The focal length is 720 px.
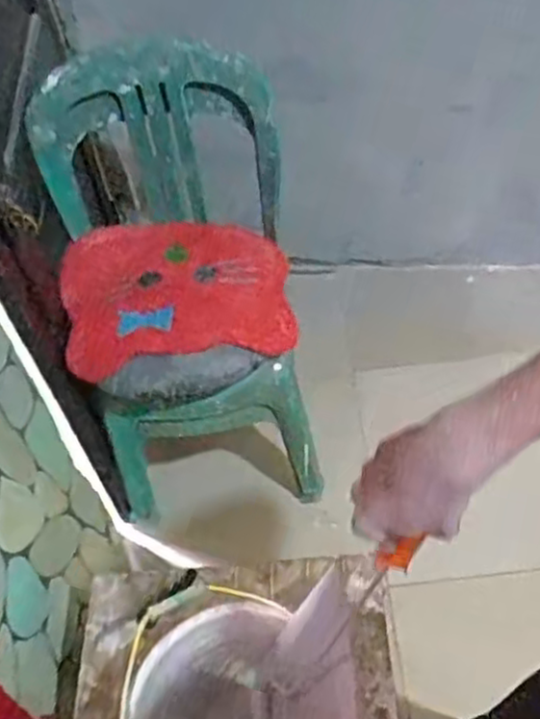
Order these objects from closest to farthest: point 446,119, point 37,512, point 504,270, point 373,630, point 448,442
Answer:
point 448,442 < point 373,630 < point 37,512 < point 446,119 < point 504,270

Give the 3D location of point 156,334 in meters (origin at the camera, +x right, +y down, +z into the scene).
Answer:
(-0.190, -0.043, 1.235)

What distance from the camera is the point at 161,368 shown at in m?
1.191

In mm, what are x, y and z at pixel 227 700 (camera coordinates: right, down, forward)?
(-59, 486, 1020)

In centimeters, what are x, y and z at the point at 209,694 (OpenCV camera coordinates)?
(-8.4, 47.4, 101.5)

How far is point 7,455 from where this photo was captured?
106.3 cm

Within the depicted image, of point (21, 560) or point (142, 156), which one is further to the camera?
point (142, 156)

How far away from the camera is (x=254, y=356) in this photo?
1249 millimetres

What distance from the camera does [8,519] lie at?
1.044 meters

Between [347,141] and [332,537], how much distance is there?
972 millimetres

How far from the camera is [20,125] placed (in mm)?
1214

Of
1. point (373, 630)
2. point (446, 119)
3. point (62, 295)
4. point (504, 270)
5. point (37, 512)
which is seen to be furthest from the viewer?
point (504, 270)

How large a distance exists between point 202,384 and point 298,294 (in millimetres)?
834

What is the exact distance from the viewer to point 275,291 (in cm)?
128.7

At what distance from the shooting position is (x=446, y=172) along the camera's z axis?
1796 mm

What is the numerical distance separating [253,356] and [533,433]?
84.0 centimetres

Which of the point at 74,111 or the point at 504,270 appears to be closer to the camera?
the point at 74,111

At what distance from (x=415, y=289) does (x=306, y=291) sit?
0.988 feet

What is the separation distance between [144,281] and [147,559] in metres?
0.693

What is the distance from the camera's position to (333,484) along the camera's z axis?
169.3 cm

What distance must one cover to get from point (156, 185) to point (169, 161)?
0.065 m

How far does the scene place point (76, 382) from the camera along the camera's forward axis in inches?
48.75

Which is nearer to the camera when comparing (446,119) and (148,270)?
(148,270)
